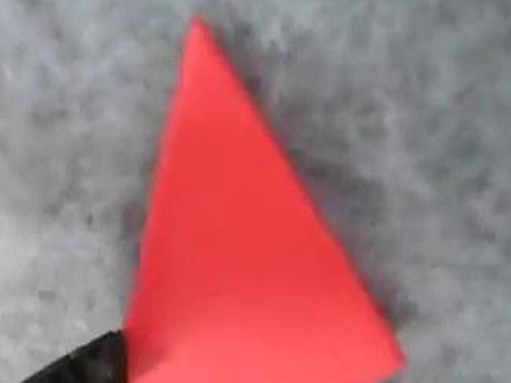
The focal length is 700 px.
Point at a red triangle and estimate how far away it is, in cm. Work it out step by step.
Position in the image: (253, 327)
Opposite edges: (140, 265), (377, 312)
Apparent size = √((377 − 140)² + (312 − 265)²) = 242 px
True size ≈ 4.0 cm
Distance = focal length × true size ÷ apparent size = 700 × 4.0 ÷ 242 = 11.6 cm
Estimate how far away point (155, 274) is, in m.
0.12
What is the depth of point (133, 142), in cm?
11.4
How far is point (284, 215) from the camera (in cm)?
11.2
